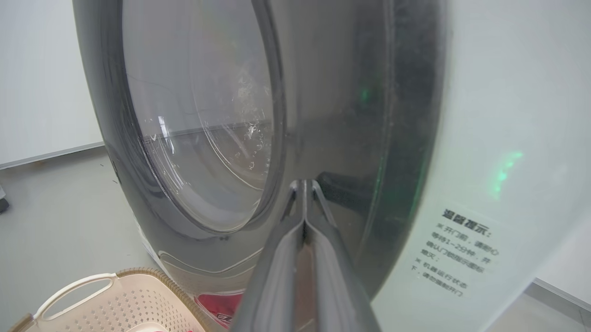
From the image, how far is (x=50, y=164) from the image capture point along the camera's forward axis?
0.876 meters

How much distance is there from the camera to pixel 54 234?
1.929 ft

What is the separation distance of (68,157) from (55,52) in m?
0.462

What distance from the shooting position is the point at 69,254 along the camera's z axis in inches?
21.35

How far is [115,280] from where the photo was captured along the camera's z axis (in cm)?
34.1

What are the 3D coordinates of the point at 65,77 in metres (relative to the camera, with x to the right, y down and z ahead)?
(-0.755, -0.356, 0.706)

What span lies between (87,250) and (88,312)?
334 mm

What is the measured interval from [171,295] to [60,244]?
0.470m

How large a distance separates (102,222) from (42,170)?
487mm

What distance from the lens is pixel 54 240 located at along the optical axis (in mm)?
570

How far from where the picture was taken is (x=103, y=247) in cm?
57.6

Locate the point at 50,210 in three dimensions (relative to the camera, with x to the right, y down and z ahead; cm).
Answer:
(-74.7, 7.7, 65.9)

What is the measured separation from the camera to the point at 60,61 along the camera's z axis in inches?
26.83

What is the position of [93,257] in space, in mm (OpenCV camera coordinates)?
(-498, 179, 543)

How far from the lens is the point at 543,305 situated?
1.785 feet

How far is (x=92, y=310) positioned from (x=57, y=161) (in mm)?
958

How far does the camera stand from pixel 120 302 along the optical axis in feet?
1.140
